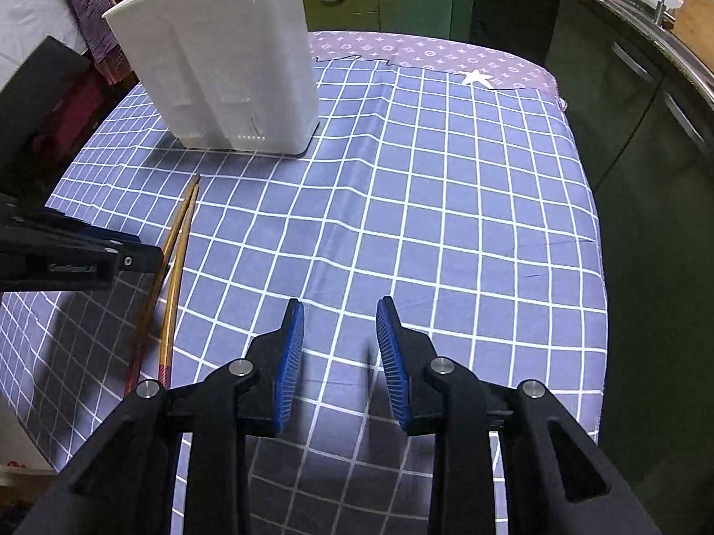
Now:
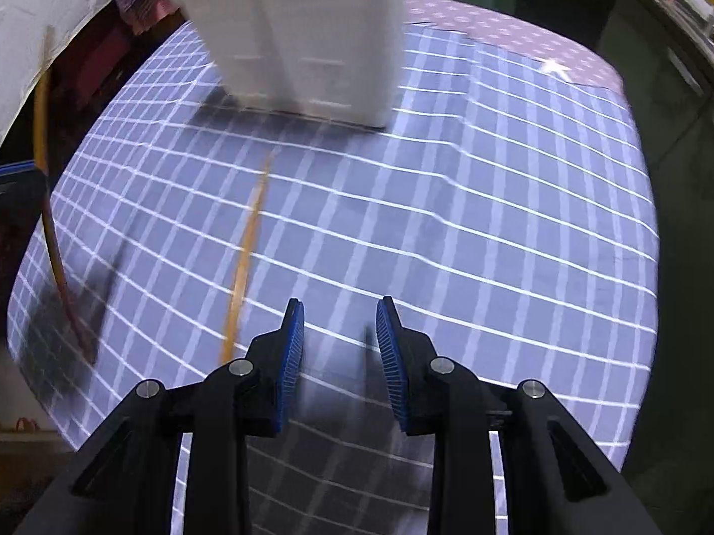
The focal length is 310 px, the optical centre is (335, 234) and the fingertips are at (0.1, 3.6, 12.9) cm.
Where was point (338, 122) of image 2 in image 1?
[262, 153]
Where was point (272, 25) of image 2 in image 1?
[195, 74]
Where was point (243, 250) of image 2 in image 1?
[176, 267]
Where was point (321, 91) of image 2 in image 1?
[242, 127]
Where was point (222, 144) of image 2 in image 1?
[169, 181]
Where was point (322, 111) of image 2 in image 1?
[247, 145]
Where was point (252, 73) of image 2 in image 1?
[189, 117]
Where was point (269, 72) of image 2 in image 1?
[201, 115]
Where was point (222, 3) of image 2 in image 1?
[157, 59]
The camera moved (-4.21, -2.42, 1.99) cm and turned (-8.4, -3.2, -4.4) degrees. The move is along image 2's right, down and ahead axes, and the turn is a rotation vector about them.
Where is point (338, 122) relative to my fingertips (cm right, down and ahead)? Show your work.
Same point in image 1: (262, 153)
Lens distortion: too large to triangulate
Depth: about 21.9 cm
Right of the camera: about 0.2 cm
Down from the camera: about -8.4 cm
Offset = (right, down, depth) - fingertips = (0.2, -8.4, 21.9) - (0.1, 3.6, 12.9) = (0.1, -12.0, 9.0) cm
Between the fingers? no
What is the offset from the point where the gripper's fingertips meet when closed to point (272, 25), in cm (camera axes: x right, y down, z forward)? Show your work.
Same point in image 1: (195, 74)
Lens distortion: too large to triangulate
Depth: about 14.7 cm
Right of the camera: about -3.7 cm
Down from the camera: about -12.2 cm
Offset = (right, down, depth) - fingertips = (-3.7, -12.2, 14.7) - (0.1, 3.6, 12.9) = (-3.8, -15.8, 1.8) cm
Between the fingers? no
